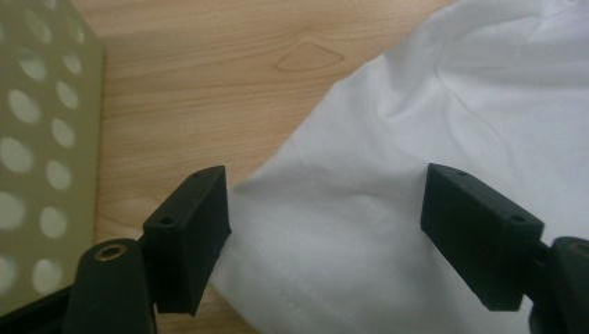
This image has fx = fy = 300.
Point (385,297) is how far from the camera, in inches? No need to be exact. 4 inches or so.
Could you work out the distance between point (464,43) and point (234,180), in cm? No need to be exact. Around 12 centimetres.
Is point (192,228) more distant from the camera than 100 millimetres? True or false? False
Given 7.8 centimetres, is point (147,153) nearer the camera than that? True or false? False
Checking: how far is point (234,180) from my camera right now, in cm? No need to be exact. About 12 centimetres from the camera.
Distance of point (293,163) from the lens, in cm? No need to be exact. 12 centimetres.
